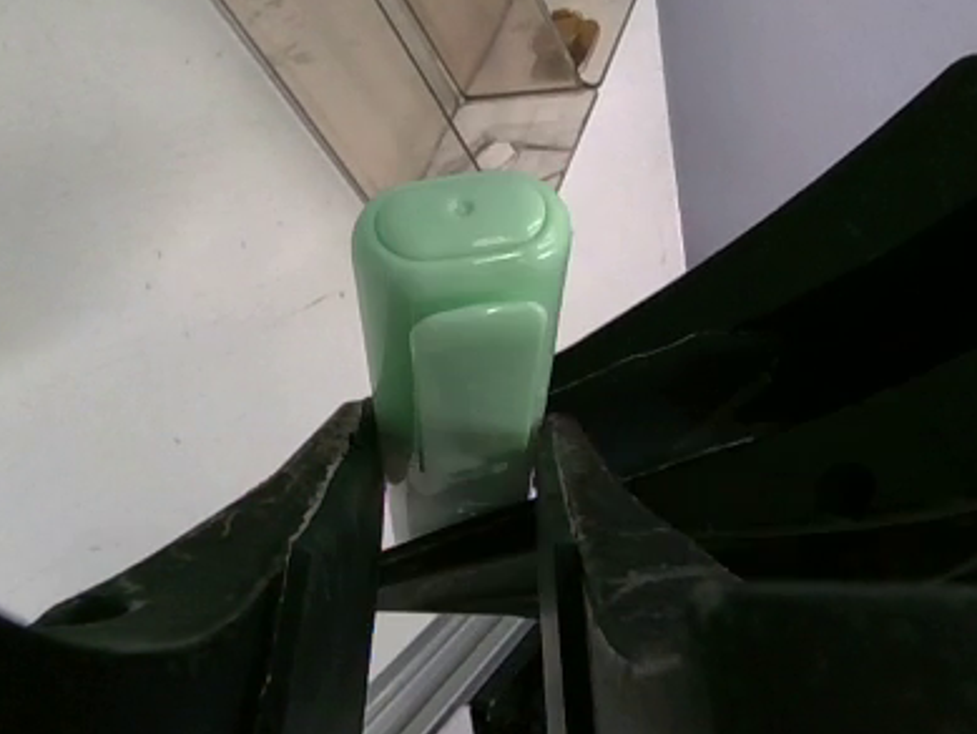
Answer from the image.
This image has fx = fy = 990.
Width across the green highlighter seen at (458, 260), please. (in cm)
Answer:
Somewhere near 2.1 cm.
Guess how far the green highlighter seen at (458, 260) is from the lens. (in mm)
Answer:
I'd say 101 mm.
